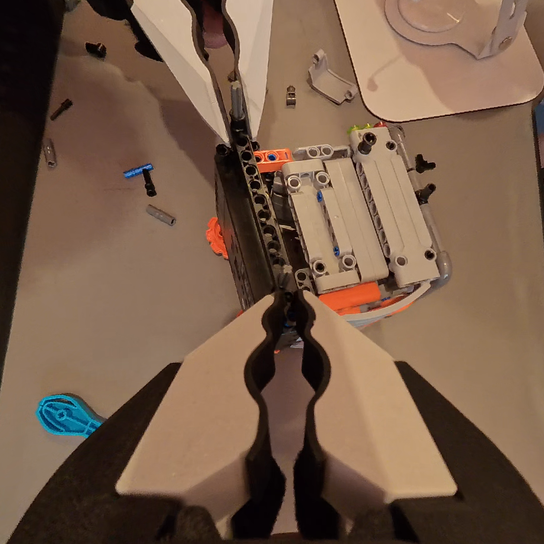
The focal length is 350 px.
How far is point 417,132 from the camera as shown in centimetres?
32.6

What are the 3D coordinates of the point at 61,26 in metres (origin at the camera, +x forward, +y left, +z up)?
(0.381, 0.195, 0.223)

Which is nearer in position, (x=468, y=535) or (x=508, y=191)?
(x=468, y=535)

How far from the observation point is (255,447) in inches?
2.61

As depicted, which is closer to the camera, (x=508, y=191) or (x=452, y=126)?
(x=508, y=191)

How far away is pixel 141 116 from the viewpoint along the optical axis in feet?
1.12

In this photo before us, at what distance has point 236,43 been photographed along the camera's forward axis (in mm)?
175

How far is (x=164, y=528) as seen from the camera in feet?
0.17

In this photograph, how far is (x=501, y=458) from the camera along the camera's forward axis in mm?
62

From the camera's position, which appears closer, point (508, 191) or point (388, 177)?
point (388, 177)

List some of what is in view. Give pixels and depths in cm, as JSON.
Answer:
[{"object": "desk", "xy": [97, 295], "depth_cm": 27.7}, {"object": "grey brick model", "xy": [349, 219], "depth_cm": 18.6}]

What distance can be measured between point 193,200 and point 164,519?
0.28 metres

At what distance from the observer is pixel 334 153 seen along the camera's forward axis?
0.21 meters

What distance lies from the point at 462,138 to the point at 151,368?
325 mm

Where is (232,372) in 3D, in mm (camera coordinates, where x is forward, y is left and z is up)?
(88, 10, -27)

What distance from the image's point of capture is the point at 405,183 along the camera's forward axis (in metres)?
0.19

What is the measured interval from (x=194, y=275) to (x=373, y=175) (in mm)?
155
